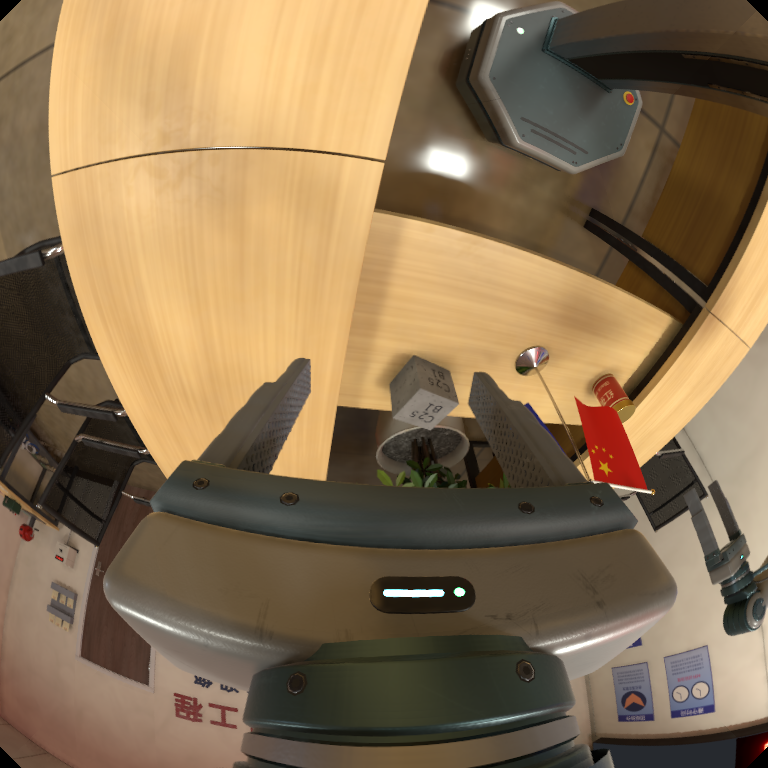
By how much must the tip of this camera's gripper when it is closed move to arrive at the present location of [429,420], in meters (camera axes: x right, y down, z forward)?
(0.090, 0.078, 0.452)

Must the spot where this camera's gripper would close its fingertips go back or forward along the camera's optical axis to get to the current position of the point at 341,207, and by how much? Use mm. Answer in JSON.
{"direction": "forward", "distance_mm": 154}

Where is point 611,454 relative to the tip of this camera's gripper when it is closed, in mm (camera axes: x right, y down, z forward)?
(444, 141, 299)

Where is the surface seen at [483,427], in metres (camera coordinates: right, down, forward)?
(0.058, 0.025, 0.178)

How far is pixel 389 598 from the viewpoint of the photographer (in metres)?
0.05

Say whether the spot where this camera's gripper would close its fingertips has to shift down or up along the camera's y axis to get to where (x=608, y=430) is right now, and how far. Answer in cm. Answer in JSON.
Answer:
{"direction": "down", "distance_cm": 9.9}

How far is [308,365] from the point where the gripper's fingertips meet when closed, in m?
0.06

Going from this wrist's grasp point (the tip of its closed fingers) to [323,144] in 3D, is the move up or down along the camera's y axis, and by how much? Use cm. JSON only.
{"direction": "up", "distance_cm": 28.4}

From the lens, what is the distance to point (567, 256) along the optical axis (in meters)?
1.16

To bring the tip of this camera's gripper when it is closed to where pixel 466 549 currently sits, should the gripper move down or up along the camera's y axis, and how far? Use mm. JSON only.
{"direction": "down", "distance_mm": 37}

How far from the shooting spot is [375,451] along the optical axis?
2.13 metres

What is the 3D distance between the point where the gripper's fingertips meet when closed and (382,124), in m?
0.31

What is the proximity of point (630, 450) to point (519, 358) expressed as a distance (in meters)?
0.33

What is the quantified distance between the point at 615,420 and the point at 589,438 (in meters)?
0.10

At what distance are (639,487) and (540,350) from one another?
370 millimetres

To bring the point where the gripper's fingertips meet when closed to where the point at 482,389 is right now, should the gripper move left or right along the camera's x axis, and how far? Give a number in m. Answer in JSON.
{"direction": "right", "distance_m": 0.054}

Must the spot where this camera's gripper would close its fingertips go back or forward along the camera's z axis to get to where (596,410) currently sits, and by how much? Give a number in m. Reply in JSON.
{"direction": "forward", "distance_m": 0.383}

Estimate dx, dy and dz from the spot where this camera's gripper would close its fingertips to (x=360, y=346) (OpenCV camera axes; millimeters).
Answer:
(-52, -74, 428)

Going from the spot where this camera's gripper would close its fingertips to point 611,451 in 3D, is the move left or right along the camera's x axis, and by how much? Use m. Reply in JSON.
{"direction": "right", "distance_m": 0.448}

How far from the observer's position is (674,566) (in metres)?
1.34
